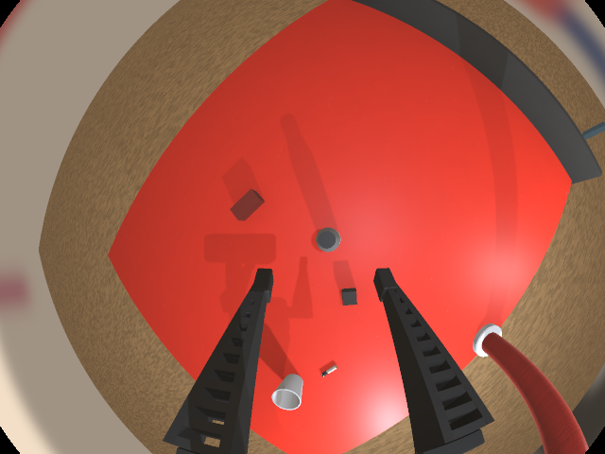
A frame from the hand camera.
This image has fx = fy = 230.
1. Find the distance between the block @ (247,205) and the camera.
0.487 metres
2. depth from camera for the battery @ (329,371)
0.460 metres
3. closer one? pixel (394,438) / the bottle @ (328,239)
the bottle @ (328,239)
